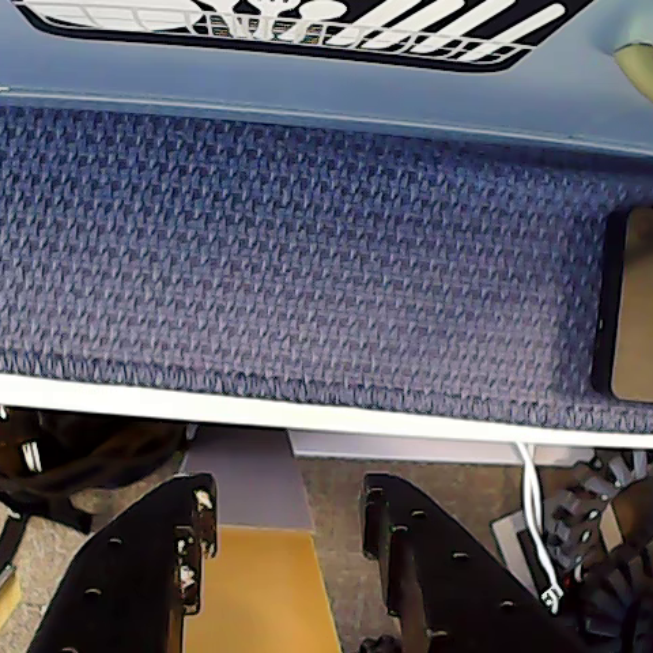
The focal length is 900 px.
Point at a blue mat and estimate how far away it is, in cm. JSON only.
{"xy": [222, 245], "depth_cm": 23.3}
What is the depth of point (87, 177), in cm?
23.0
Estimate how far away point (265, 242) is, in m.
0.233
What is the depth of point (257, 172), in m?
0.231
